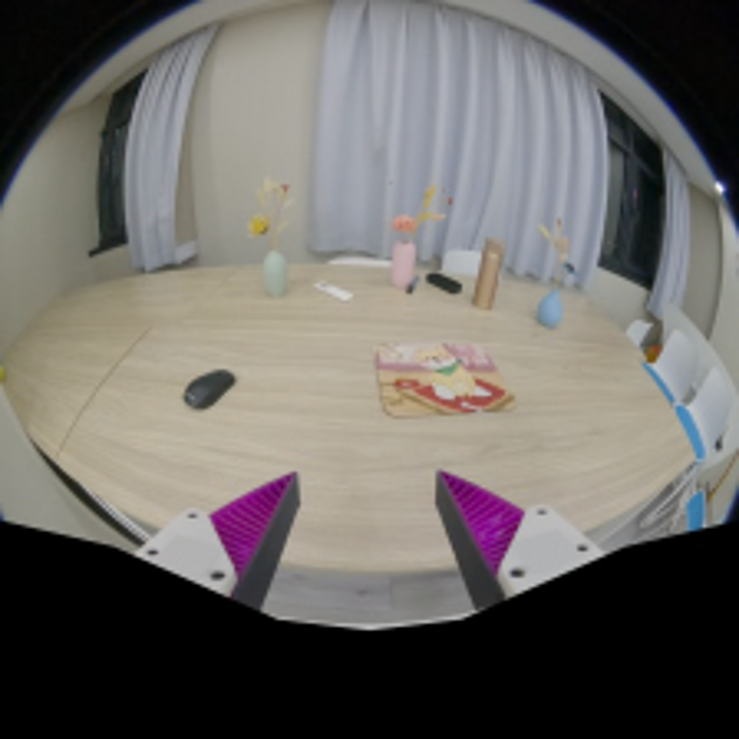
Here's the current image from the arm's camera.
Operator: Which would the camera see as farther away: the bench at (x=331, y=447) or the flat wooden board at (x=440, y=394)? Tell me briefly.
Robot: That's the flat wooden board.
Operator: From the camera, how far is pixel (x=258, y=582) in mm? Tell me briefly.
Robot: Roughly 75 millimetres from the viewpoint.
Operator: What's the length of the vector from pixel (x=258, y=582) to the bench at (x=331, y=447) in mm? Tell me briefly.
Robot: My estimate is 332 millimetres.
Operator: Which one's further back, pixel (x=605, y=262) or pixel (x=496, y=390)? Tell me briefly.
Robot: Looks like pixel (x=605, y=262).
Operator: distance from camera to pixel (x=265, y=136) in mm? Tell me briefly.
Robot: I'd estimate 987 millimetres.
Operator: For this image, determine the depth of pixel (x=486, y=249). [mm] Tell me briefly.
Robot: Estimated at 717 millimetres.
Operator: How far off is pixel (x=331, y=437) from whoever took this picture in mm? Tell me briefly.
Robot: It's about 418 millimetres away.
